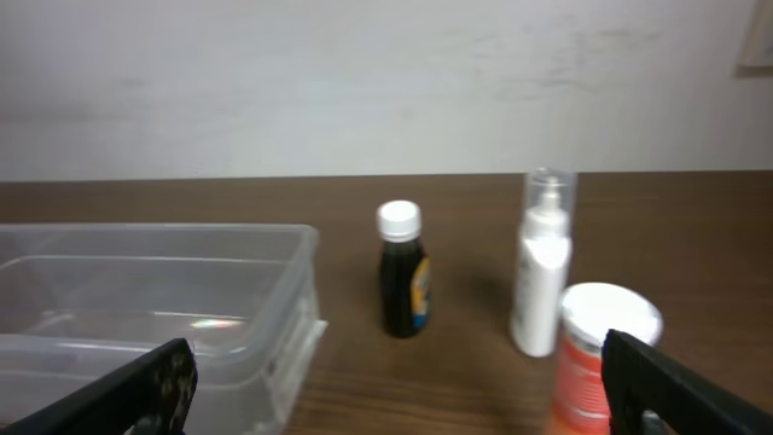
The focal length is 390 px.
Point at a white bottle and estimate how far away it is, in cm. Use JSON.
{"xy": [546, 227], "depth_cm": 25.7}
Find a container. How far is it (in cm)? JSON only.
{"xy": [114, 288], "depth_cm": 37.3}
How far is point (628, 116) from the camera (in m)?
0.54
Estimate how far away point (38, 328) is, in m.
0.38
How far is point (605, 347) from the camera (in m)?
0.09
